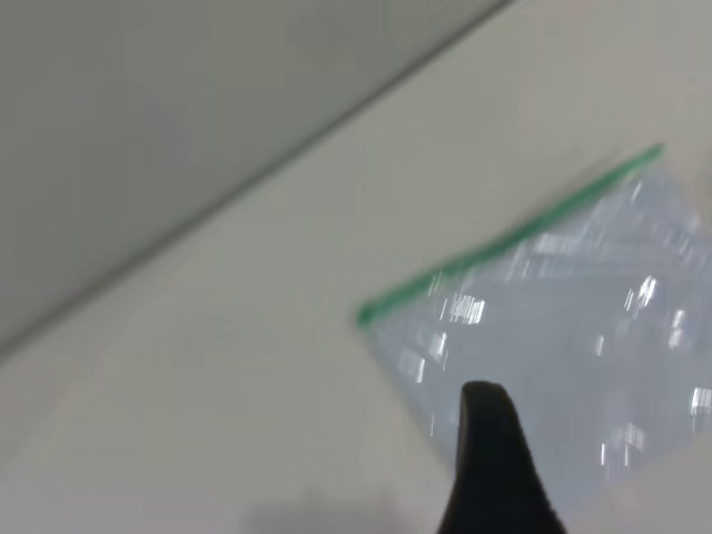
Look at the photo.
1. Find the distance between point <586, 63> and the camera. Reply in plain English.
The distance from the camera to point <586, 63> is 67.6 centimeters.
2. i need the depth for point <382, 91>
Reply in plain English.
The photo places point <382, 91> at a depth of 65.9 centimeters.
3. Point <168, 403> is less than 30 centimeters from camera, true?
no
4. Looking at this photo, what's the depth of point <217, 164>? Reply in plain English.
The range from the camera to point <217, 164> is 56.8 centimeters.
5. Along the viewing direction, how far away is point <154, 352>? Reply in plain English.
Point <154, 352> lies at roughly 60.4 centimeters from the camera.
